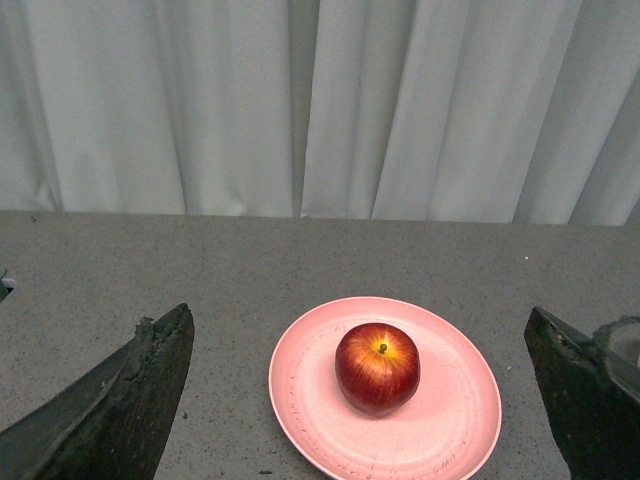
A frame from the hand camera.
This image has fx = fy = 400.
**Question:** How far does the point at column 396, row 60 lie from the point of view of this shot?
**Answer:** Approx. 57.7 centimeters.

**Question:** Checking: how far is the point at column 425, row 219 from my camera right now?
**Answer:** Approx. 72.5 centimeters.

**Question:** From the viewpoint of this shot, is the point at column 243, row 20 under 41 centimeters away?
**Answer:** Nope.

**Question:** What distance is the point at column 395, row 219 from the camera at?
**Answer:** Approx. 71.7 centimeters.

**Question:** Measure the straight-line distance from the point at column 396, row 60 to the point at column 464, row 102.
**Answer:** Approx. 12.7 centimeters.

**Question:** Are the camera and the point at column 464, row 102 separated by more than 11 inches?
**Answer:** Yep.

